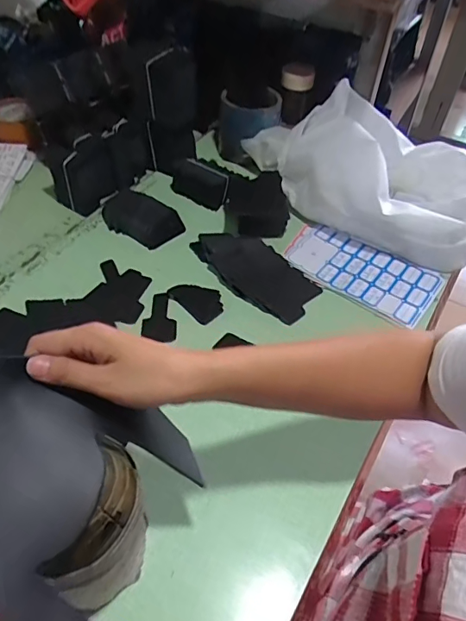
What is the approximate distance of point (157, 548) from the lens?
0.454 m

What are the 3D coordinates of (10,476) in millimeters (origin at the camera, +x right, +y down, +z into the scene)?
(-146, 109, 315)

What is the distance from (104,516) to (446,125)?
263.7 cm

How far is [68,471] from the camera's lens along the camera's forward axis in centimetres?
33.3

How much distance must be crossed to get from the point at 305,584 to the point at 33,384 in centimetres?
31.0

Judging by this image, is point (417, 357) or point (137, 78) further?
point (137, 78)

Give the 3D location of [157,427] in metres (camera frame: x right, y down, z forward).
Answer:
(-0.064, 0.098, 0.405)

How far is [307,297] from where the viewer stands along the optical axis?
2.200 feet

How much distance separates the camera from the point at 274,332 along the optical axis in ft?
2.085

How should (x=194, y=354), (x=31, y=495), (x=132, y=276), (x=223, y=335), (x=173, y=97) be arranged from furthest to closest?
(x=173, y=97) > (x=132, y=276) > (x=223, y=335) > (x=194, y=354) > (x=31, y=495)

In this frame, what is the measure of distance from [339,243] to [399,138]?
21.4 centimetres

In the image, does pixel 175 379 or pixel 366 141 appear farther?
pixel 366 141

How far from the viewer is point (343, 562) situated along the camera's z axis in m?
0.456

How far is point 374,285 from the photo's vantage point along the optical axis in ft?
2.236

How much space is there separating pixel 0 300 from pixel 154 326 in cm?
21.4

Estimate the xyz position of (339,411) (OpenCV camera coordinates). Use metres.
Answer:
(0.090, 0.086, 0.407)

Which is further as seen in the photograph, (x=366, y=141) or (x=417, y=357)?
(x=366, y=141)

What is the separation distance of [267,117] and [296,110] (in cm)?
10.2

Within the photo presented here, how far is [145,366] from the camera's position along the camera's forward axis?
347mm

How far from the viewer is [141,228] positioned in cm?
73.5

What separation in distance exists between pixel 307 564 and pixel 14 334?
0.434 meters

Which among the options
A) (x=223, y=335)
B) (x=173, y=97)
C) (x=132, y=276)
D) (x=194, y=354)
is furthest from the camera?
(x=173, y=97)

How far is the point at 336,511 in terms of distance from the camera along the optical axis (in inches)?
18.90
